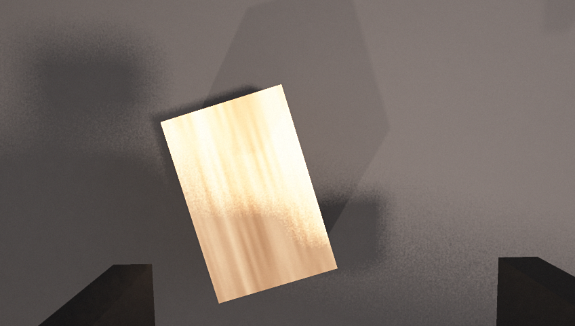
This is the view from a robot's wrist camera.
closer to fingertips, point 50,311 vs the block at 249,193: the block at 249,193
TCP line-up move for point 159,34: 7.9 cm left, then 9.8 cm up
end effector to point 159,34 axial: 10.5 cm
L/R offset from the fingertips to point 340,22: 1.7 cm right
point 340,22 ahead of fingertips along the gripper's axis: 10.4 cm
